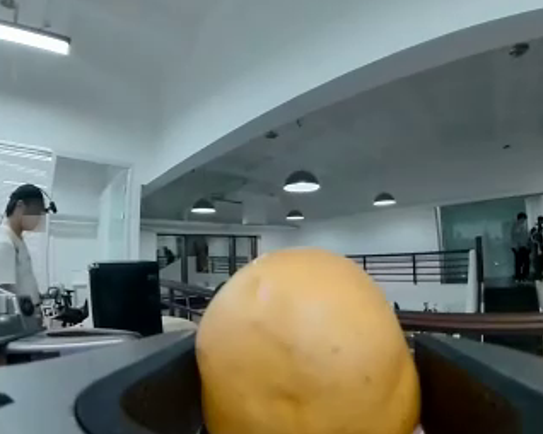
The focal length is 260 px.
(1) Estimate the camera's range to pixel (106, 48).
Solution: 2.69 meters
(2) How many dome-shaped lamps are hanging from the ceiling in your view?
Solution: Four lamps.
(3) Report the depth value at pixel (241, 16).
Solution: 1.99 meters
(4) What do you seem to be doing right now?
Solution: I seem to be gripping or picking up a rounded, fruit-like object.
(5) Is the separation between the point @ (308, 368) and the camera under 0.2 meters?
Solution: Yes
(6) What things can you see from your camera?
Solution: I can see a rounded orange-yellow object, dark gripper jaws, a person in a cap, a black panel, railings and ceiling lamps.
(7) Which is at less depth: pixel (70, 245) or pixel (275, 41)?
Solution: Pixel (275, 41)
